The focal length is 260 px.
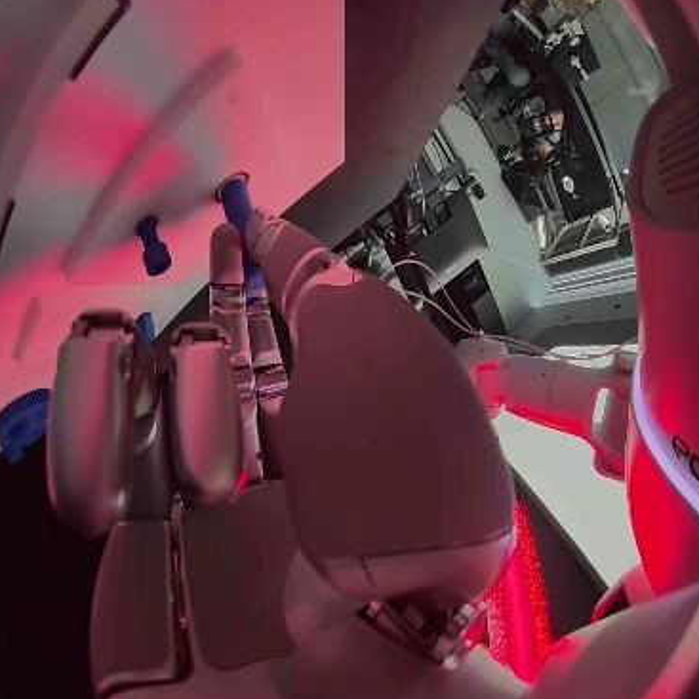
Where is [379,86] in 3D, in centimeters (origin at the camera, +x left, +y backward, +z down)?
(-2.8, -14.9, -15.3)

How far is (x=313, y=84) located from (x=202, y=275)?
16.3cm

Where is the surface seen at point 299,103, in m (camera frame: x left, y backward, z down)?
(0.023, -0.111, -0.106)

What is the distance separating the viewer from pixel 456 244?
1.461m

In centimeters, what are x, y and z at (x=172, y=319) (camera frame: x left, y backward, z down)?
(19.3, -23.6, -2.5)

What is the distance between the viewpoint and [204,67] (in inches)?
2.24

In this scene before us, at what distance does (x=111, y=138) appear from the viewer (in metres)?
0.048

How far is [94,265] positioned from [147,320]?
0.289 ft

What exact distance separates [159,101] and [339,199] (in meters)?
0.294

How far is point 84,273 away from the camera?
79 mm

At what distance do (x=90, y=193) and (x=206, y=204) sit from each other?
0.224ft

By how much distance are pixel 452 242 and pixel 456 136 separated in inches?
72.05

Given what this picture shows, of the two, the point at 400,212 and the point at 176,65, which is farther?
the point at 400,212

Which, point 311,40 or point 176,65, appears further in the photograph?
point 311,40

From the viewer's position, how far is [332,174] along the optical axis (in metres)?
0.236

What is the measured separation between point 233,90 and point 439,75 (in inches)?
8.17

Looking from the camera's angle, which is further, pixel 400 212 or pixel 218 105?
pixel 400 212

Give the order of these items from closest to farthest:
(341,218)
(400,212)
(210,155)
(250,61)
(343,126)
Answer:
1. (250,61)
2. (210,155)
3. (343,126)
4. (341,218)
5. (400,212)

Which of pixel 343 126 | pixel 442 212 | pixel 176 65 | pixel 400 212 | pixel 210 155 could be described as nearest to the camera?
pixel 176 65

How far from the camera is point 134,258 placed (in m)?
0.102

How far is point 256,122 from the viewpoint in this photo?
0.099 meters

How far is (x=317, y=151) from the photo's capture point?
17.1 centimetres

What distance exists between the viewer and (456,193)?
1.399m
